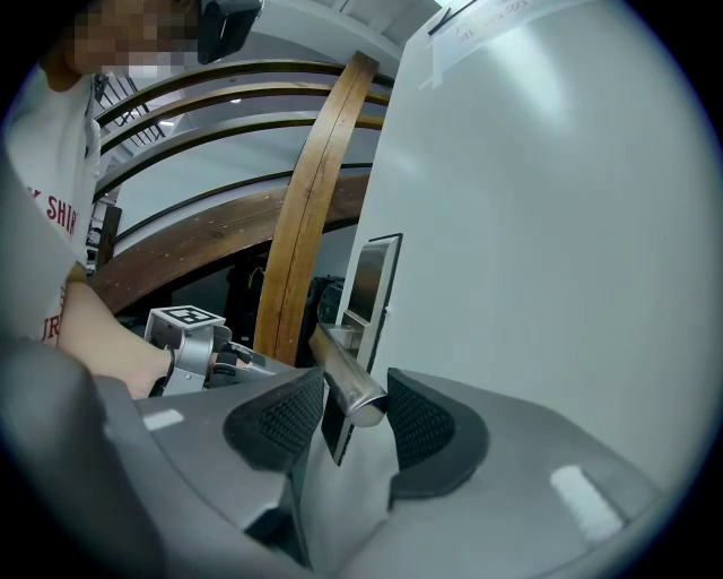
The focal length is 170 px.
Operator: When you look at this photo, can you tell me which of the two, the spot at pixel <499, 361> or the spot at pixel <395, 357>, is positioned farther away from the camera that took it?
Robot: spot at pixel <395, 357>
Operator: Estimate how far from the lens the spot at pixel <330, 189> is. Measure in mm. Just the number.
Robot: 571
Operator: Compared with the spot at pixel <284, 157>, is the spot at pixel <376, 278> farther from the camera? Reply YES or NO.
Robot: NO
Operator: Tell me the distance from the camera to the spot at pixel <271, 156>. Measure in mm. Just the number.
Robot: 1668
Operator: How much is the distance from the spot at pixel <499, 361> to the spot at pixel <271, 156>, in mm? Just the number.
Robot: 2586
Operator: How far is the spot at pixel <368, 136> from where the picture was taken, in mm? Just the number.
Robot: 2209
